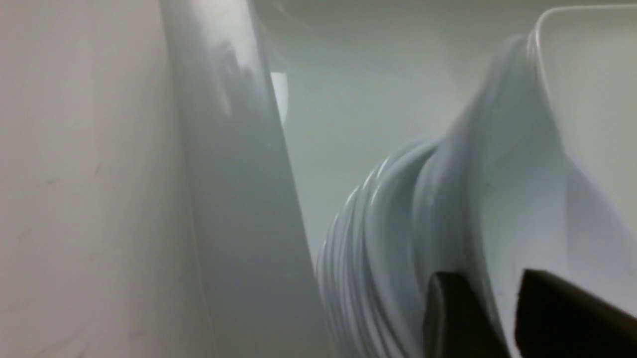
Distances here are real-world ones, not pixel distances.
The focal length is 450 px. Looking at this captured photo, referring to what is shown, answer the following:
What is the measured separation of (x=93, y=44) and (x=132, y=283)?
0.494 feet

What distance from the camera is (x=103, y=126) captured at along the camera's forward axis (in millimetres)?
263

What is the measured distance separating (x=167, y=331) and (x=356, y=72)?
0.201 m

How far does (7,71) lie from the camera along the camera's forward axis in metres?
0.260

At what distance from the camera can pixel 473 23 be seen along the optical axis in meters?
0.371

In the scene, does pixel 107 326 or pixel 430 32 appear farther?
pixel 430 32

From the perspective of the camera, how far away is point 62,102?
0.859 ft

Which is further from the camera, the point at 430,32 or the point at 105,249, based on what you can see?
the point at 430,32

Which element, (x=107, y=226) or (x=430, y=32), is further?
(x=430, y=32)

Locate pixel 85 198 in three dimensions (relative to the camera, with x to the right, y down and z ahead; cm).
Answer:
(-13.1, 0.6, 24.7)

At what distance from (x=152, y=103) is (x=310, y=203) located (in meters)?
0.115

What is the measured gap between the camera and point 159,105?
0.277m

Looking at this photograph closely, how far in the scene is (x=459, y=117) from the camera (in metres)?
0.318

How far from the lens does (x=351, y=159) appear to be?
28.5 centimetres

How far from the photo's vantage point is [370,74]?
1.036ft

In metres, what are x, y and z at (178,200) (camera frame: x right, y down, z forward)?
(-0.085, 0.007, 0.259)

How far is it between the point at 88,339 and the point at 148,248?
5.2cm
